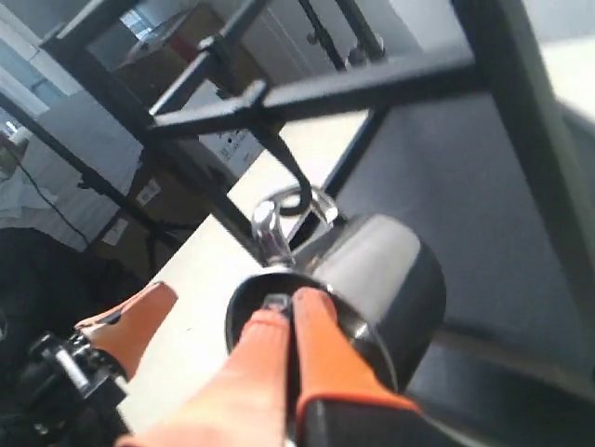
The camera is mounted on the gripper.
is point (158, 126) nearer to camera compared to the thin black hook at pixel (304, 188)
No.
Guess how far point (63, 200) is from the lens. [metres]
Around 2.150 metres.
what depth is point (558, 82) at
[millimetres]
Around 551 millimetres.
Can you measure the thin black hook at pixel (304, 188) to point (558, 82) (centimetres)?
Around 49.2 centimetres.
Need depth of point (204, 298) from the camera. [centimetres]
Around 73.8 centimetres.
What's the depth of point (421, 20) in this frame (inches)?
Around 36.8 inches.
